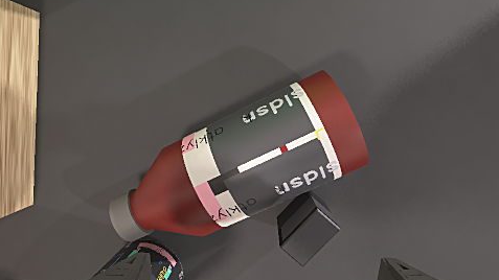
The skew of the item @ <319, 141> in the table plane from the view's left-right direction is 26°.
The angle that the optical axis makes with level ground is 84°.
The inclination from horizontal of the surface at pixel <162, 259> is 90°.
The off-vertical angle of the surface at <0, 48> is 0°.
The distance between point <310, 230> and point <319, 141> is 4.9 cm.
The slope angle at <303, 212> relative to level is 90°.
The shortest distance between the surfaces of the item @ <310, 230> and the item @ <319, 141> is 0.6 cm.
